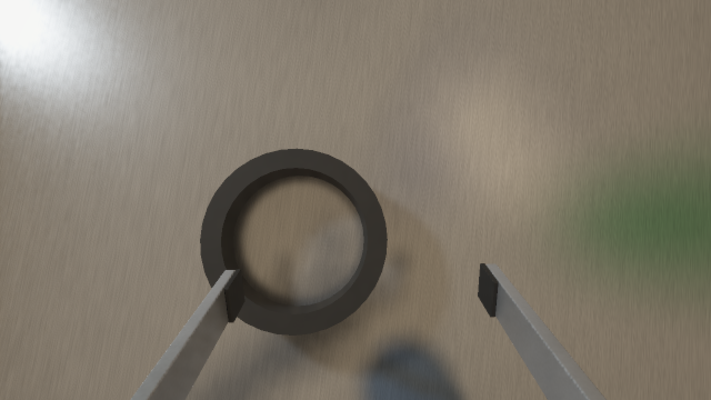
- Which way should you move, and how far in each direction, so you point directly at the roll of tape at (231, 209)?
- 6.8 cm left, 1.0 cm up
- Which way should you move, and how far in each direction, so you point directly at the surface at (626, 47)?
- 17.6 cm right, 9.8 cm up
- Which way should you move, and how far in each direction, so you point directly at the surface at (138, 165)?
- 12.8 cm left, 2.9 cm up
- Which way should you move, and how far in each direction, so you point directly at the surface at (427, 81)?
- 4.3 cm right, 7.6 cm up
- Suppose you drive the end effector forward by 20 cm. Would you still come up short of the surface at (138, 165)? Write 1 for yes and 0 for no.
- 0
- Would a 8 cm advance of the TCP along its approach vector fall short of the roll of tape at (231, 209)? Write 1 for yes and 0 for no.
- 0
